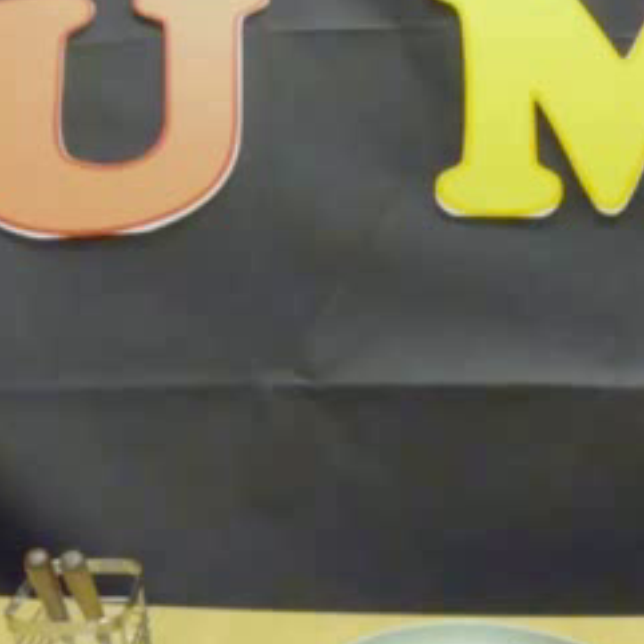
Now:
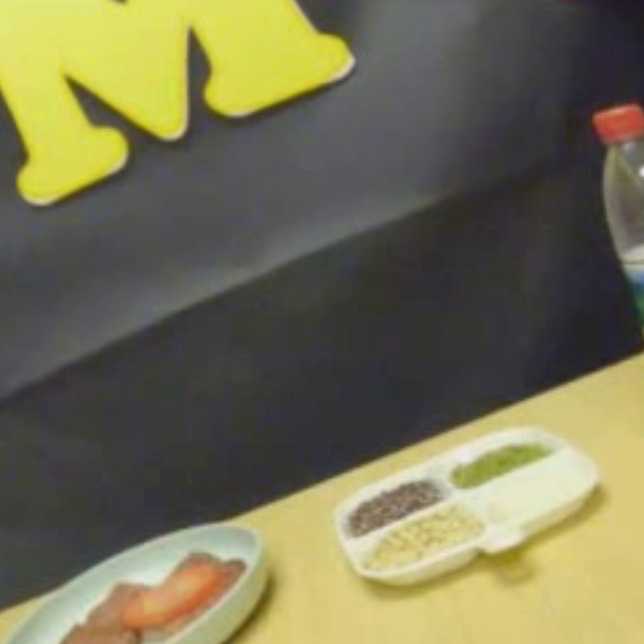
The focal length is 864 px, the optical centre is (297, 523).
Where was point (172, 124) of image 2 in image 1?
[612, 199]
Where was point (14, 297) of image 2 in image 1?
[374, 290]
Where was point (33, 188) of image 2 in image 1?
[450, 193]
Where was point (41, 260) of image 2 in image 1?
[419, 267]
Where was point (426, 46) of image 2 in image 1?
out of view
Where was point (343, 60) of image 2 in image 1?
out of view
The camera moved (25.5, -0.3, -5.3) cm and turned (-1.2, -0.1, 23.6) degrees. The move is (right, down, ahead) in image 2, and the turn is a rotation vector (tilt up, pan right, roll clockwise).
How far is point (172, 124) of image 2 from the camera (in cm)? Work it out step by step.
Match in image 1: (612, 199)
Lens distortion: too large to triangulate
Depth ≈ 74.2 cm
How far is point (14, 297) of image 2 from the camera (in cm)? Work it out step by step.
Match in image 1: (374, 290)
Lens distortion: too large to triangulate
Depth ≈ 78.5 cm
